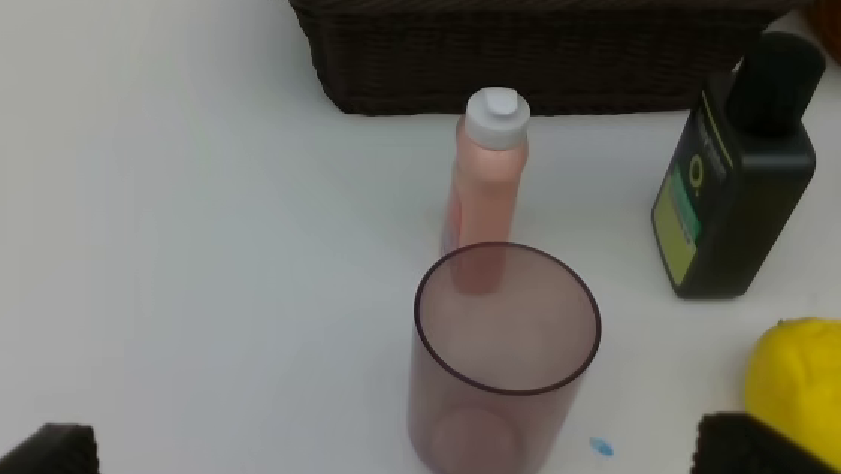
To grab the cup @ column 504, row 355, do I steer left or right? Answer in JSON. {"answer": "right"}
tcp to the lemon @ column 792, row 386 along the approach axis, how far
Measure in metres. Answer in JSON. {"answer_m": 0.220}
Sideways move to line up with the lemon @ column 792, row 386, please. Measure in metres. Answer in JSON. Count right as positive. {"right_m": 0.172}
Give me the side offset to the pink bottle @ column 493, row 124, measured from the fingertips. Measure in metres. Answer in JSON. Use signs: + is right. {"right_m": 0.050}
